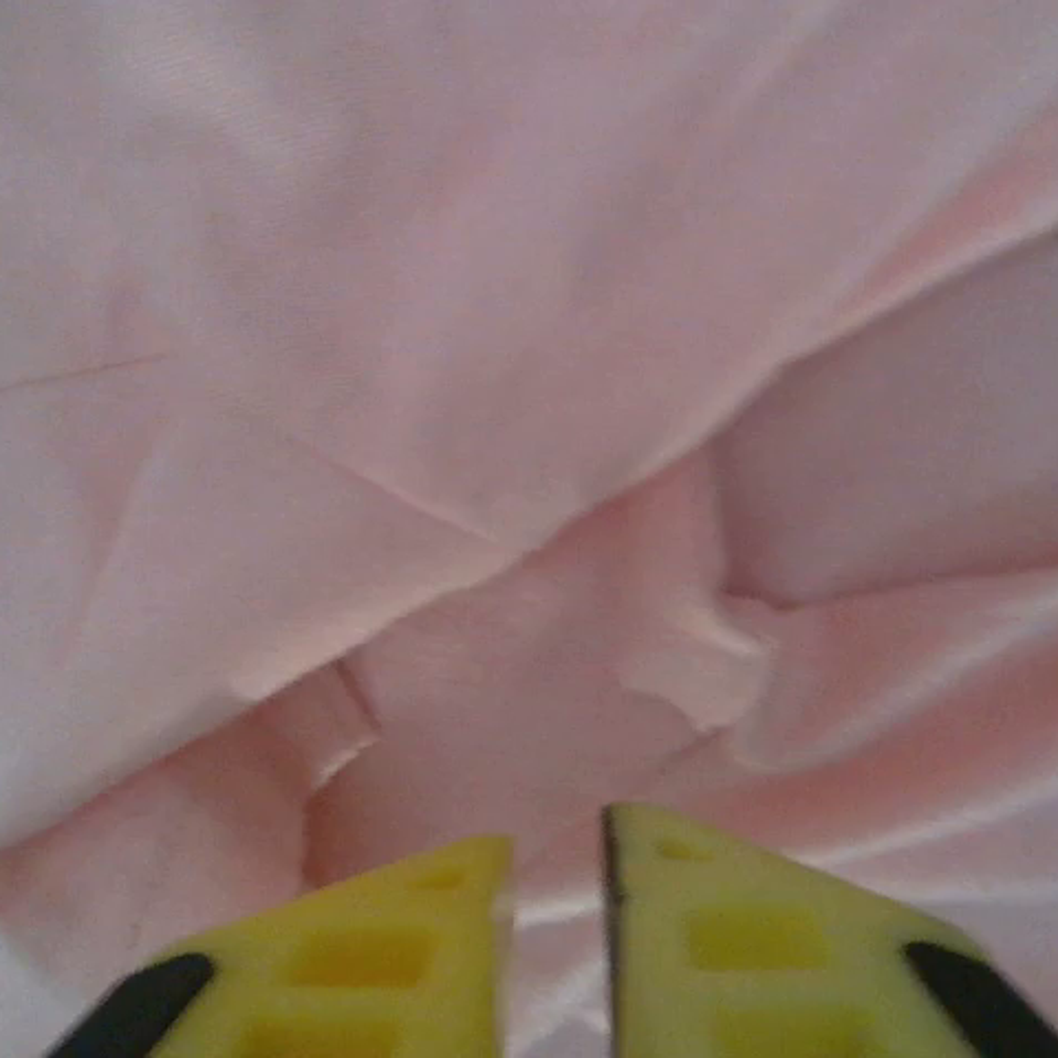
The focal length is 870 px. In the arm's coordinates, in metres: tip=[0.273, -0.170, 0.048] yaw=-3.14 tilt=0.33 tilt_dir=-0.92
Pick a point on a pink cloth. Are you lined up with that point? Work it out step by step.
Pink cloth: at (417, 424)
Spot straight below the gripper: (603, 736)
Error right in the picture ≈ -0.027 m
Error up in the picture ≈ 0.043 m
Picture right, in the arm's axes = (cos(yaw), sin(yaw)) = (cos(-3.14), sin(-3.14)) = (-1.000, -0.002)
Picture up, in the arm's axes = (-sin(yaw), cos(yaw)) = (0.002, -1.000)
Move = error right × picture right + error up × picture up = -0.027 × (-1.000, -0.002) + 0.043 × (0.002, -1.000) = (0.027, -0.043) m
Goal = tip + move = (0.273, -0.170) + (0.027, -0.043) = (0.300, -0.213) m
Length of the move = √(0.027² + (-0.043)²) = 0.051 m
Lined up (within 0.02 m)? 0.051 ≥ 0.02, so no
